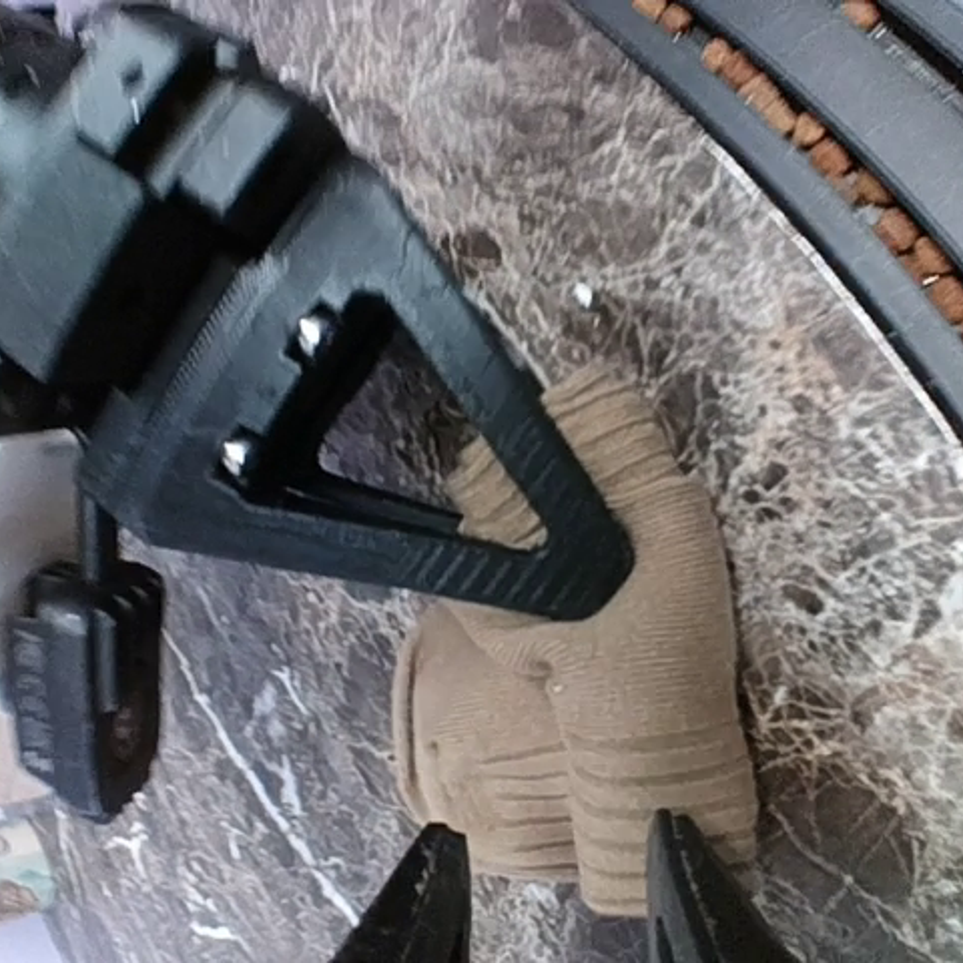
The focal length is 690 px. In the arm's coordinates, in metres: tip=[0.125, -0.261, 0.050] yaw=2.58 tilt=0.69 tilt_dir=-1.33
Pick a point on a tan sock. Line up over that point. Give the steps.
Tan sock: at (636, 677)
Spot straight below the gripper: (615, 804)
Gap right in the picture ~ 0.002 m
Gap up in the picture ~ 0.023 m
Picture right, in the arm's axes = (cos(yaw), sin(yaw)) = (cos(2.58), sin(2.58)) = (-0.846, 0.533)
Picture up, in the arm's axes = (-sin(yaw), cos(yaw)) = (-0.533, -0.846)
Move = gap right * picture right + gap up * picture up = 0.002 * (-0.846, 0.533) + 0.023 * (-0.533, -0.846) = (-0.014, -0.018) m
Target = tip + move = (0.125, -0.261) + (-0.014, -0.018) = (0.111, -0.279) m
Distance to move = sqrt((-0.014)**2 + (-0.018)**2) = 0.023 m
Lined up to begin with (within 0.02 m)? 0.023 >= 0.02, so no
